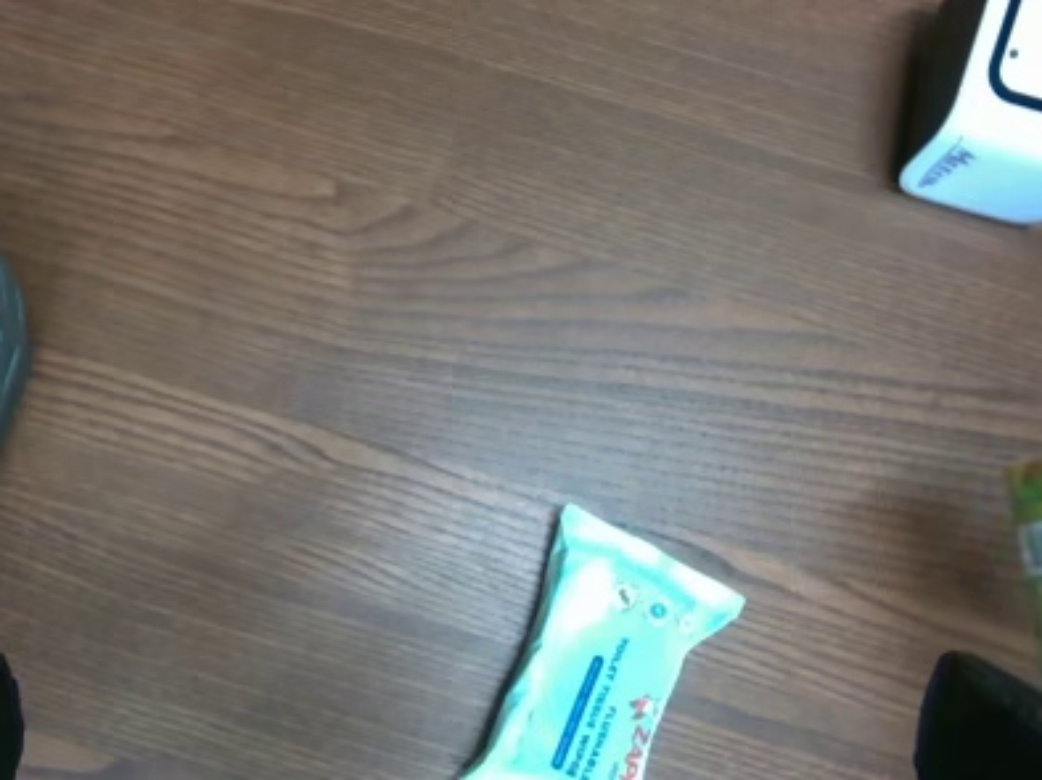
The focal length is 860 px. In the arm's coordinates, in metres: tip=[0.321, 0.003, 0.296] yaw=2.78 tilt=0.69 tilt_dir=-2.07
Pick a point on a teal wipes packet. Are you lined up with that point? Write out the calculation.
Teal wipes packet: at (630, 606)
Going straight down, the gripper lands at: (376, 623)
Gap right in the picture ~ 0.108 m
Gap up in the picture ~ 0.008 m
Picture right, in the arm's axes = (cos(yaw), sin(yaw)) = (cos(2.78), sin(2.78)) = (-0.935, 0.354)
Picture up, in the arm's axes = (-sin(yaw), cos(yaw)) = (-0.354, -0.935)
Move = gap right * picture right + gap up * picture up = 0.108 * (-0.935, 0.354) + 0.008 * (-0.354, -0.935) = (-0.104, 0.031) m
New position = tip + move = (0.321, 0.003) + (-0.104, 0.031) = (0.217, 0.034) m
Distance to move = sqrt((-0.104)**2 + 0.031**2) = 0.109 m
Lined up (within 0.02 m)? 0.109 >= 0.02, so no
